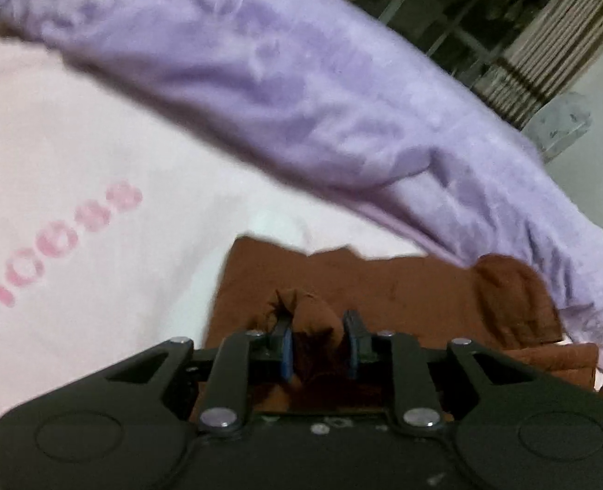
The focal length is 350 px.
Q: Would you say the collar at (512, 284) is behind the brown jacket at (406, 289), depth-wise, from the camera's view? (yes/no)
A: yes
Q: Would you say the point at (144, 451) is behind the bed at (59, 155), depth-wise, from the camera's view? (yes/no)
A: no
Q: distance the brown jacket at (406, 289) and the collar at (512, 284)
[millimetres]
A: approx. 134 millimetres
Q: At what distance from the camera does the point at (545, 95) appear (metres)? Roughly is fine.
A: approx. 1.84 metres
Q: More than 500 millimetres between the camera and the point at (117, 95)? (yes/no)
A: no
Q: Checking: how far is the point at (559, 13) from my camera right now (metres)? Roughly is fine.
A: approx. 1.41 metres
